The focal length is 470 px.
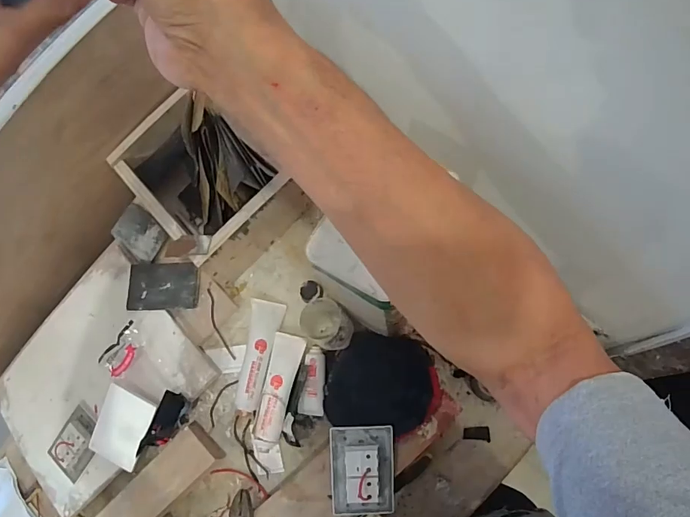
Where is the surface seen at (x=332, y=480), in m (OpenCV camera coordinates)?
(-0.015, 0.288, 0.554)

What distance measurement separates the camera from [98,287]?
0.704 m

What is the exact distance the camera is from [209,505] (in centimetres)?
61.2

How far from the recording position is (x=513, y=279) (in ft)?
0.818

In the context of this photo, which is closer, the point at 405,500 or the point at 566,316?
the point at 566,316

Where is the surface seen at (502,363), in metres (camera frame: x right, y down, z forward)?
(0.098, 0.065, 0.272)

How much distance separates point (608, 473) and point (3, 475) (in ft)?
3.199

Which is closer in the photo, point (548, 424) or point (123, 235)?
point (548, 424)

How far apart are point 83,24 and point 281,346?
55.1cm

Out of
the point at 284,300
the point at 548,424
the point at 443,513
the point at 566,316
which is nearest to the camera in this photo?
the point at 548,424

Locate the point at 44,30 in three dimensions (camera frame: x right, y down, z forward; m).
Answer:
(-0.147, -0.113, 0.172)

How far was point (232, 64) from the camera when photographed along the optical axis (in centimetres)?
20.4

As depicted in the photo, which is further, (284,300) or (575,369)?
(284,300)

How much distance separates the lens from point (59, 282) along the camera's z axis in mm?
725

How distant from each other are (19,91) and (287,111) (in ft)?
1.714

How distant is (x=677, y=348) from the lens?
1.578 ft

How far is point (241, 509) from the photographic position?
0.544 m

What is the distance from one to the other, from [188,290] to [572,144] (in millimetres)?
576

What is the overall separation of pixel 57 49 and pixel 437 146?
0.545m

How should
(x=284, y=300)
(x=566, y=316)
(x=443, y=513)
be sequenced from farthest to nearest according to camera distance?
(x=284, y=300) → (x=443, y=513) → (x=566, y=316)

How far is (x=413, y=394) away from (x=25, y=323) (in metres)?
0.691

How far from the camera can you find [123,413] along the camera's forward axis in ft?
1.923

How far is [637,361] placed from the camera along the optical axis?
607 mm
